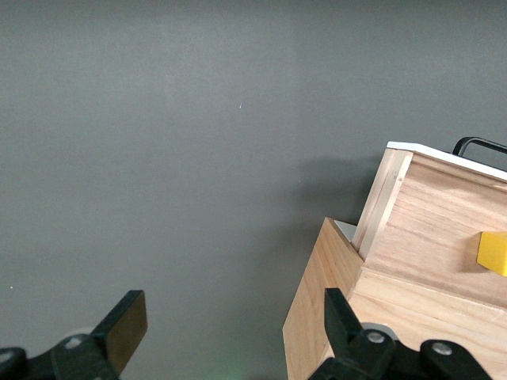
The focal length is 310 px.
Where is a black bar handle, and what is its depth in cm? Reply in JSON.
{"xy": [465, 142], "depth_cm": 39.0}
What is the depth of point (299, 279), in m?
0.61
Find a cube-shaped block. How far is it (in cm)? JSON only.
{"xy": [492, 257], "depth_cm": 42.6}
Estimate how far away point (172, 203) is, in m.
0.57
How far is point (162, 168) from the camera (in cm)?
55.4
